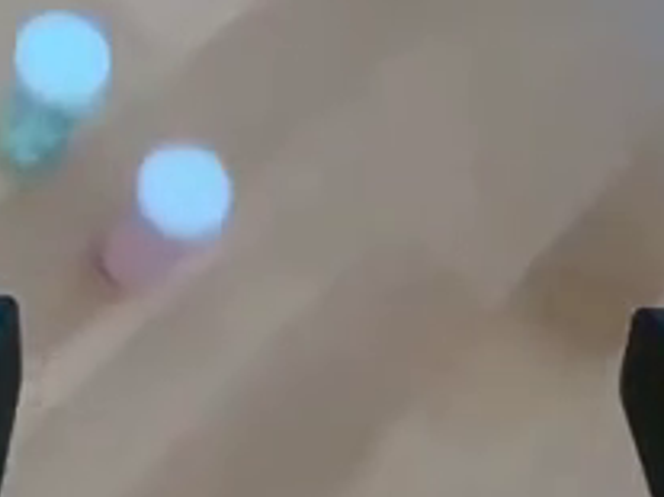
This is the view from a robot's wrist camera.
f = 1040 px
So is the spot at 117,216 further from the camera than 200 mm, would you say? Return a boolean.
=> true
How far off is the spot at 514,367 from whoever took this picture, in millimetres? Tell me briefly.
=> Seen from the camera, the spot at 514,367 lies at a depth of 380 mm.
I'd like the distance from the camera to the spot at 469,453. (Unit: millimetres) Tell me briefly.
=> From where the picture was taken, the spot at 469,453 is about 362 mm away.
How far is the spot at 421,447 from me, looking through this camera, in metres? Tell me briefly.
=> Relative to the camera, the spot at 421,447 sits at a depth of 0.355 m.
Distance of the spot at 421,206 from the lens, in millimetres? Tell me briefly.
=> The camera is separated from the spot at 421,206 by 382 mm.
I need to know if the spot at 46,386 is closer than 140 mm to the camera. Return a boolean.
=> false
